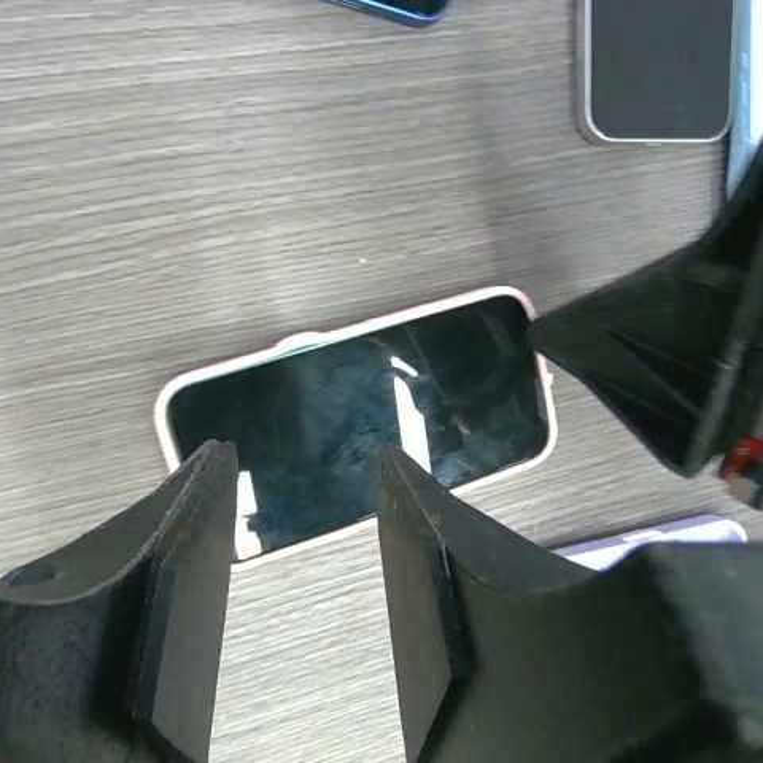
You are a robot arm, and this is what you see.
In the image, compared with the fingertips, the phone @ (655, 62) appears higher.
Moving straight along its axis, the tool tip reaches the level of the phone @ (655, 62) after 18.1 cm.
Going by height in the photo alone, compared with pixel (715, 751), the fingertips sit higher.
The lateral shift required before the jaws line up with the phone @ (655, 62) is 14.3 cm to the right.
